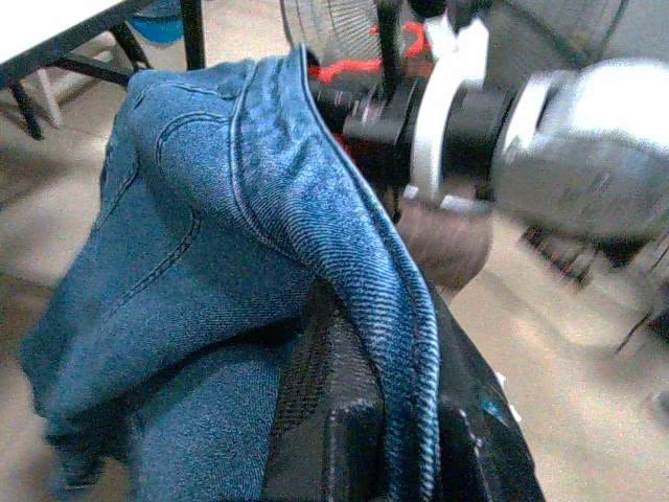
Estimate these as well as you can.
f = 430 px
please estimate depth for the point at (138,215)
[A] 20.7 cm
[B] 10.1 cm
[A]
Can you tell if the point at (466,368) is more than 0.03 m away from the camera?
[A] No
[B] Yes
[B]
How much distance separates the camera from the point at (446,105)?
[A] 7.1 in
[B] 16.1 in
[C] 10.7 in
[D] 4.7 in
[A]
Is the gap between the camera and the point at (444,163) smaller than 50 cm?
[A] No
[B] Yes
[B]
